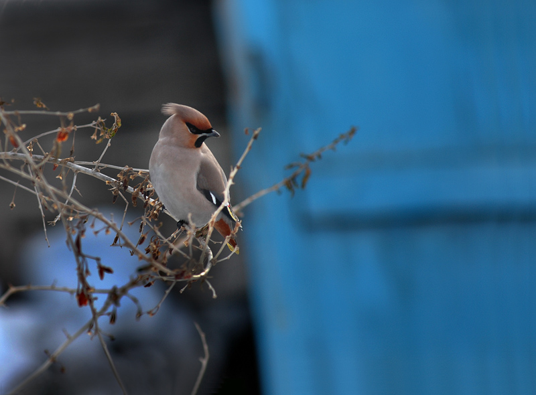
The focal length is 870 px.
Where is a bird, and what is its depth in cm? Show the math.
Location: (190, 171)
Edge pixels: (167, 103), (232, 250)
Size in the image = √((232 − 167)² + (250 − 103)²) = 161 px
Physical size ≈ 17.0 cm
Depth = focal length × physical size ÷ size in the image = 870 × 17.0 ÷ 161 = 91.9 cm
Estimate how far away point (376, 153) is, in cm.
109.6
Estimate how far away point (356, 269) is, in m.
1.12
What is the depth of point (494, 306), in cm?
109.1
